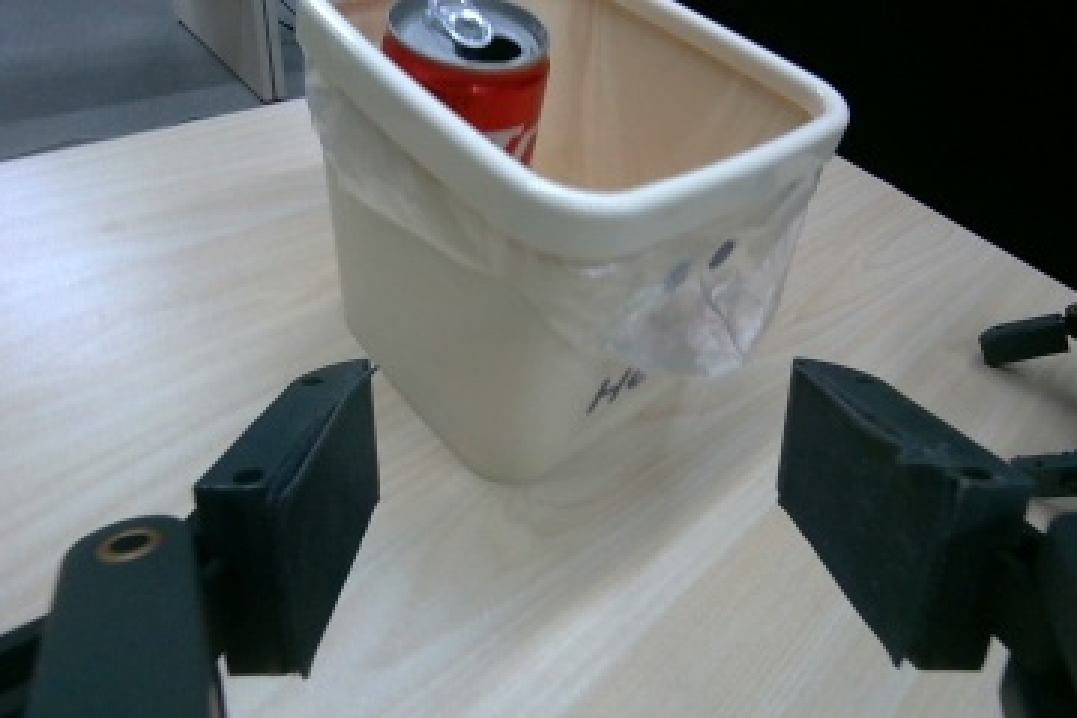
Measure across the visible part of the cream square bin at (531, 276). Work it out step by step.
True size ≈ 18.6 cm
Opposite edges: (336, 240), (794, 240)
Apparent size = 794 - 336 = 458 px
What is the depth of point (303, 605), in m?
0.07
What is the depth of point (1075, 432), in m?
0.36
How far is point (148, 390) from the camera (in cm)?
27.9
